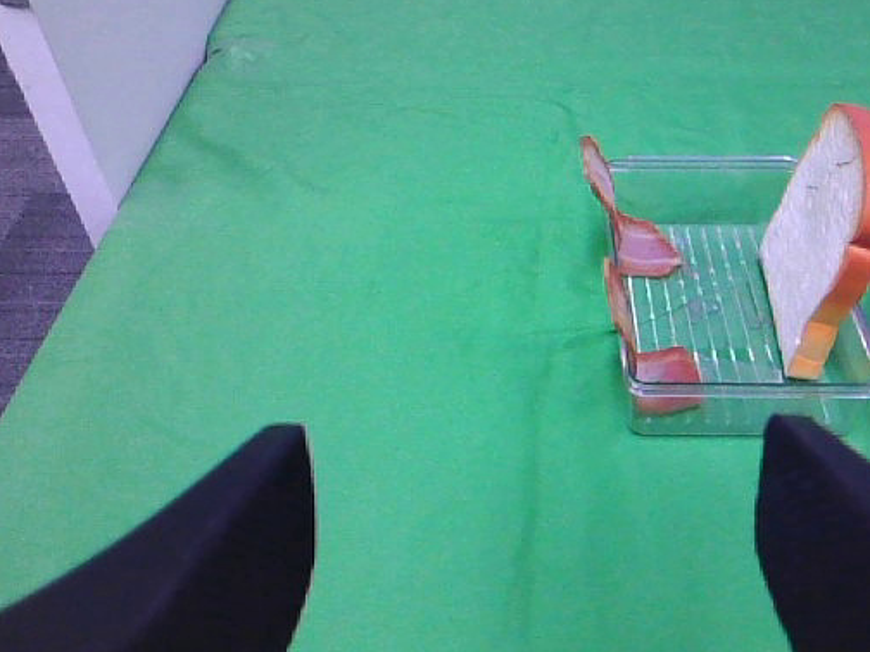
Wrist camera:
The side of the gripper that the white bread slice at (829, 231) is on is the right.
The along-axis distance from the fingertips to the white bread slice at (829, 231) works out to 32.7 centimeters.
